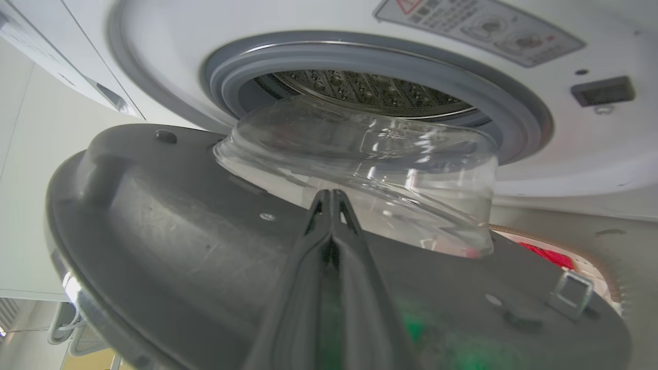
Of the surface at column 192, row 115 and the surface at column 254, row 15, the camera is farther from the surface at column 192, row 115.
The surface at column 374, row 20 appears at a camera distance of 5 inches.
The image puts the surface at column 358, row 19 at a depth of 5 inches.
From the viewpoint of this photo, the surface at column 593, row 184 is 10 inches away.
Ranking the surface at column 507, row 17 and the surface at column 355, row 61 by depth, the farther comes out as the surface at column 355, row 61.
